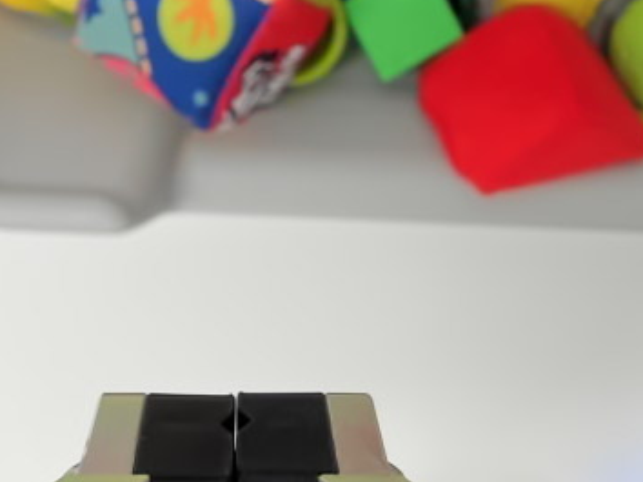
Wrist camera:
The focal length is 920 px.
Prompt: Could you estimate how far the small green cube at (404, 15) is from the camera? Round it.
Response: Maybe 18 in.

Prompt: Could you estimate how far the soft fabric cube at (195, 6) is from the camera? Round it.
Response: Maybe 14 in.

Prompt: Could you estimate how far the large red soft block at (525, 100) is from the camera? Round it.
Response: Maybe 17 in.

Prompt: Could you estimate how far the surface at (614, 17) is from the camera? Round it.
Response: Maybe 19 in.

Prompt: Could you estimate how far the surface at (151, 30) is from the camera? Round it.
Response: Maybe 14 in.

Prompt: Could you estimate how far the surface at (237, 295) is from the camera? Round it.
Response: Maybe 21 in.

